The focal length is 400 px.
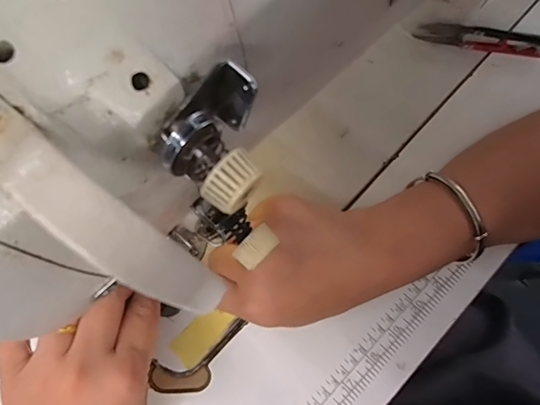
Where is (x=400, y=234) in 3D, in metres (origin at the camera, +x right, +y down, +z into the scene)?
(0.078, 0.020, 0.243)

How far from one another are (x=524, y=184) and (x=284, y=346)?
0.613 ft

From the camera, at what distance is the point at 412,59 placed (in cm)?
34.1

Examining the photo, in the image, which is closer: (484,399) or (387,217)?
(387,217)

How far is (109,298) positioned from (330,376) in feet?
0.536

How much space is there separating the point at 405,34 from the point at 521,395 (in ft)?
1.197

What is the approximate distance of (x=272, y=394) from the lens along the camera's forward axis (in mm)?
279

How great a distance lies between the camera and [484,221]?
9.83 inches

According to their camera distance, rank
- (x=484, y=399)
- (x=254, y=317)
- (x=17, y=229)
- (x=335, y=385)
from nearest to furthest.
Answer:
(x=17, y=229)
(x=254, y=317)
(x=335, y=385)
(x=484, y=399)

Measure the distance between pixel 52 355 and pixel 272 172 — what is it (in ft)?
0.617

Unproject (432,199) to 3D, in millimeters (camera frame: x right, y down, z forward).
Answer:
(100, -1, 251)

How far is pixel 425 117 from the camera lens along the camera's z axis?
1.071ft

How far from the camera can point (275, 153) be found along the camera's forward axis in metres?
0.312

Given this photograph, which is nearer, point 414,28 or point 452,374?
point 414,28

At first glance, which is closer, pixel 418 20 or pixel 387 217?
pixel 387 217

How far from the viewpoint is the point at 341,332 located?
0.951ft

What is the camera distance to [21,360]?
208mm

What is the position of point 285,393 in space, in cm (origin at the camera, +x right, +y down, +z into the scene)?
(1.1, 13.6, 27.9)

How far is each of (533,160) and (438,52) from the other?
138 mm

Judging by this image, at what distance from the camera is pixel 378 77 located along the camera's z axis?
0.337 metres

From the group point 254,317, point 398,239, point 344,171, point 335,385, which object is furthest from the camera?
point 344,171

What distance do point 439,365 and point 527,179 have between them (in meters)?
0.261

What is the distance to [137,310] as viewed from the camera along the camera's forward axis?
0.770 feet
